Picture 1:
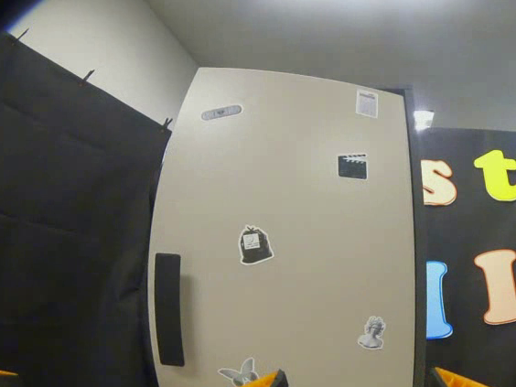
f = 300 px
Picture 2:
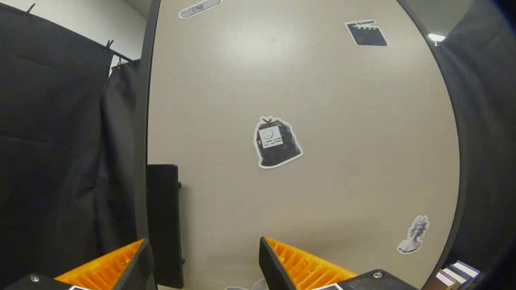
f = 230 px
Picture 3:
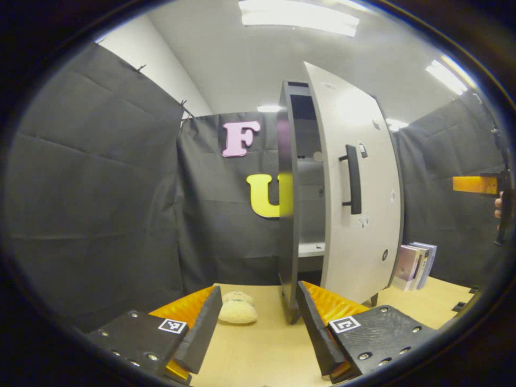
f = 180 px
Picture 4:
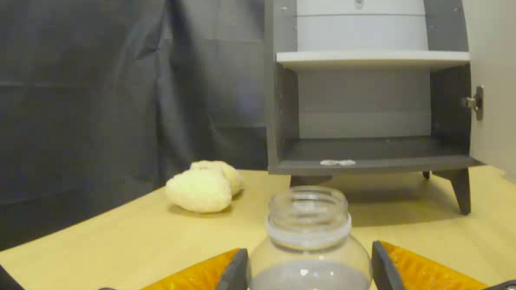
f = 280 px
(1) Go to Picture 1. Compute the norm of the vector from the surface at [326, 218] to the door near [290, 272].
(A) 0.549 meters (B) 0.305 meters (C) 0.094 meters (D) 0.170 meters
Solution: C
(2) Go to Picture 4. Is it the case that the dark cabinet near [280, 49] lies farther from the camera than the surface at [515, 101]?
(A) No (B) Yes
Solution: B
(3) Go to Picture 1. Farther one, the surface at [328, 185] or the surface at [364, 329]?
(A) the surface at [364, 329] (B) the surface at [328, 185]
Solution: B
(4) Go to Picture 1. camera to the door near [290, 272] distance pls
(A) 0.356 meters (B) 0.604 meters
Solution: A
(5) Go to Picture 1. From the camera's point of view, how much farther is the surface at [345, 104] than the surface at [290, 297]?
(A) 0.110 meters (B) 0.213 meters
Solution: A
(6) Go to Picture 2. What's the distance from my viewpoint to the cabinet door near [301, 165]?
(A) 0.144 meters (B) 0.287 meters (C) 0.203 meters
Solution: C
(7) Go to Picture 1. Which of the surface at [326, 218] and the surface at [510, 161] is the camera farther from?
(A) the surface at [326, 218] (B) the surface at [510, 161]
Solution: B
